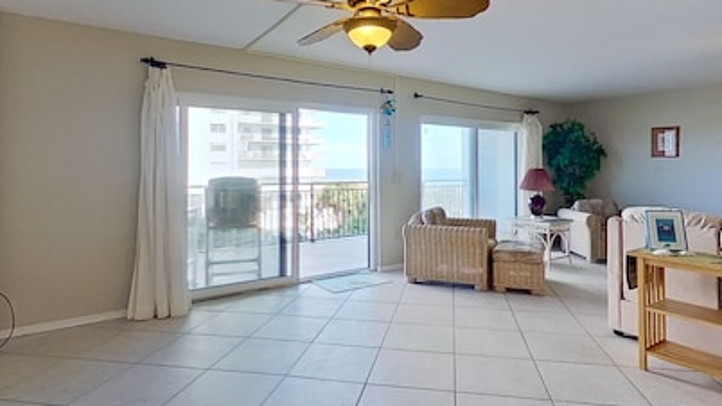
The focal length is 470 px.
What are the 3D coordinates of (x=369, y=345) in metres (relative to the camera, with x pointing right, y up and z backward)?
(0.06, -1.03, -3.36)

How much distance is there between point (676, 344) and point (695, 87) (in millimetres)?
5169

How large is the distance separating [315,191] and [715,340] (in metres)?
3.95

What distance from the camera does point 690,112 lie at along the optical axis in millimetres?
6672

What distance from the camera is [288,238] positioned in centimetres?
514

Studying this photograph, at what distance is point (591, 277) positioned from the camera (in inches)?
213

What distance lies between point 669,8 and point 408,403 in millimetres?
3371

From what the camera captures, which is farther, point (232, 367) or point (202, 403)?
point (232, 367)

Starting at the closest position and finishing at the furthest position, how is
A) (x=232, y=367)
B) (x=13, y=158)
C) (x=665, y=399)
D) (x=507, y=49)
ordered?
(x=665, y=399) → (x=232, y=367) → (x=13, y=158) → (x=507, y=49)

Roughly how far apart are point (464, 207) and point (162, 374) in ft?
17.1

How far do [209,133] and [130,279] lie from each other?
60.3 inches

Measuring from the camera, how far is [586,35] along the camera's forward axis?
4101mm

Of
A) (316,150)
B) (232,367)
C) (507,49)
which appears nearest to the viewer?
(232,367)

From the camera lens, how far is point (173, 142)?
4.21 meters

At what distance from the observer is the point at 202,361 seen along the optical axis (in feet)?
10.2

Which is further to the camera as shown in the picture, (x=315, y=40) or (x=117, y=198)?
(x=117, y=198)

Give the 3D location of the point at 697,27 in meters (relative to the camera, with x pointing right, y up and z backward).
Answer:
(2.84, 1.48, -3.90)

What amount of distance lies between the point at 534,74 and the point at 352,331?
13.1 ft

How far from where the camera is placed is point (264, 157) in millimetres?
4947

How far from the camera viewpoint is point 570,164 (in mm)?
7436

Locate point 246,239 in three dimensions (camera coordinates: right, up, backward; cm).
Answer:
(-120, -39, -492)

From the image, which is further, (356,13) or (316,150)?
(316,150)

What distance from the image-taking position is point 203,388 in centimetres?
272
